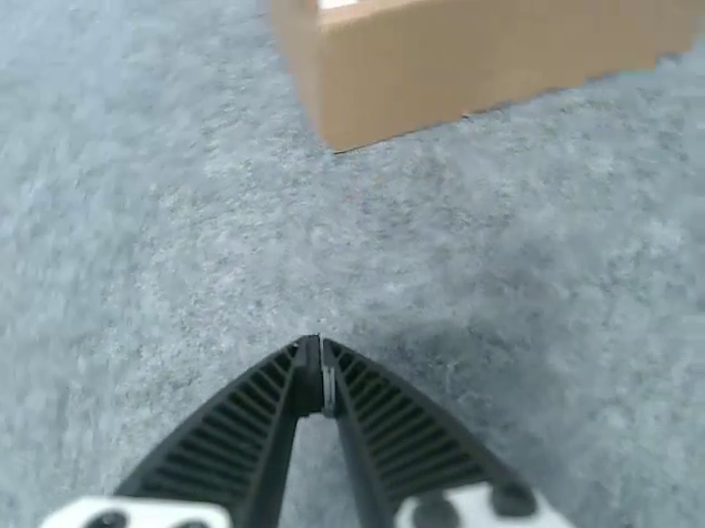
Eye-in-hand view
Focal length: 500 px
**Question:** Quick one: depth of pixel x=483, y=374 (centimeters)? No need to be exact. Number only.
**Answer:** 18

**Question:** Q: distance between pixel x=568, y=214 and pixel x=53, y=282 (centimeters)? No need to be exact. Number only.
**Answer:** 21

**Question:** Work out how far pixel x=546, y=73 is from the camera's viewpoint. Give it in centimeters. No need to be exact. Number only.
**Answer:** 23

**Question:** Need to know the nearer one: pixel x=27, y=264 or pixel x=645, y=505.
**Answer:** pixel x=645, y=505

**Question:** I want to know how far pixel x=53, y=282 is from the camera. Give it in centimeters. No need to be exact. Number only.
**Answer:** 20

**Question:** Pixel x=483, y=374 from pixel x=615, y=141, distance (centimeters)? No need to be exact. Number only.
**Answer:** 13

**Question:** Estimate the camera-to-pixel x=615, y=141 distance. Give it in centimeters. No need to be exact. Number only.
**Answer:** 22

